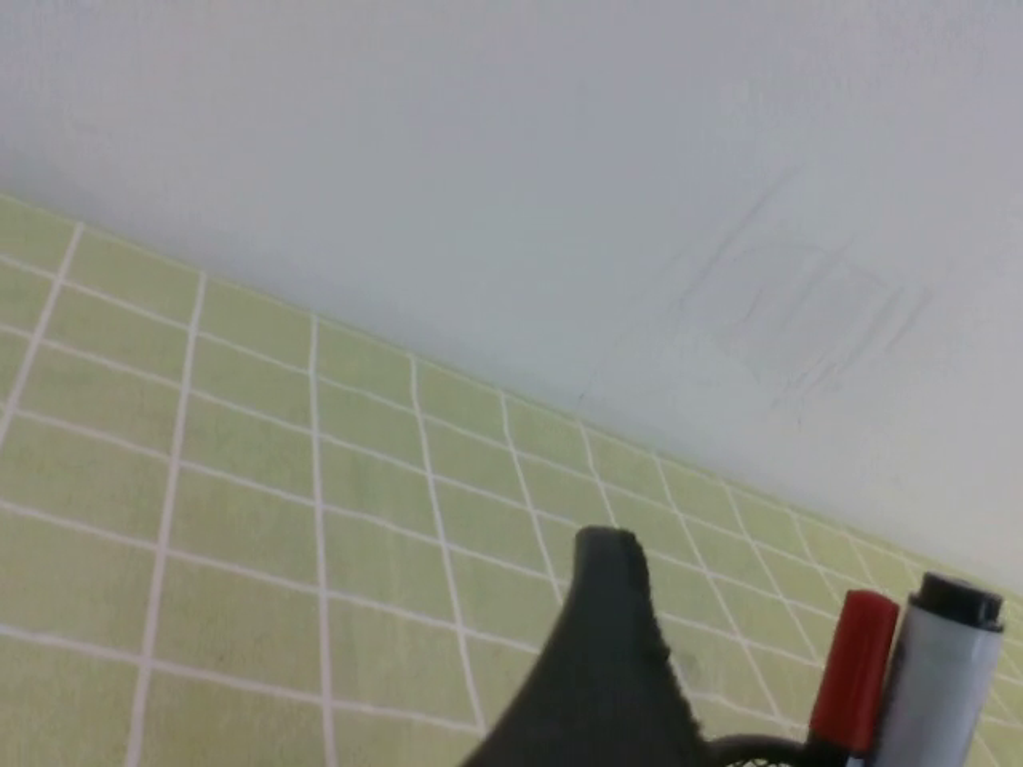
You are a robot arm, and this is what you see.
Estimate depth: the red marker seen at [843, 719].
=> 16.5 cm
